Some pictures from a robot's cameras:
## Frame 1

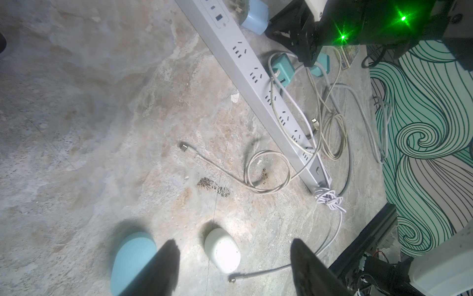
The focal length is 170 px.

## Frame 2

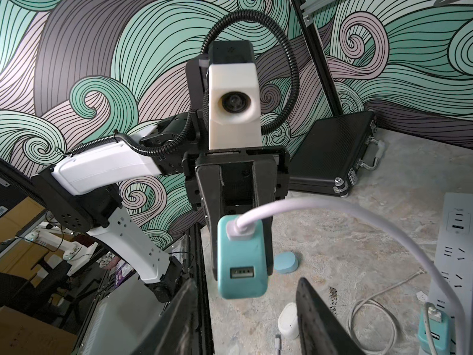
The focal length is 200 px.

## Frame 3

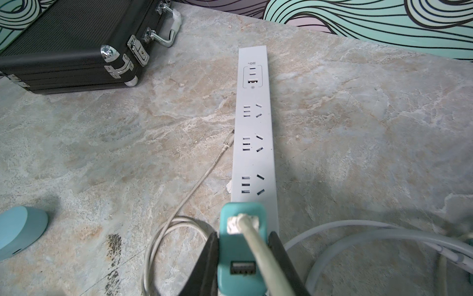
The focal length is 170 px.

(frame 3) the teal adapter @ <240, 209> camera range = 0.08 metres
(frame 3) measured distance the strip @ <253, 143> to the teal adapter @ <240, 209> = 0.11 metres
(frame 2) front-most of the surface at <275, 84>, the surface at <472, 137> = the surface at <472, 137>
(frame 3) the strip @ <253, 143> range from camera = 0.19 metres
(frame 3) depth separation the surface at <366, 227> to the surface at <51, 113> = 0.12 metres
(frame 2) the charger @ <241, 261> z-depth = 0.10 metres
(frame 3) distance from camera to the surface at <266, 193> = 0.16 metres
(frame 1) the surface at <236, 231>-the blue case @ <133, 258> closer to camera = the blue case @ <133, 258>
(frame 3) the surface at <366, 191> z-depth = 0.18 metres
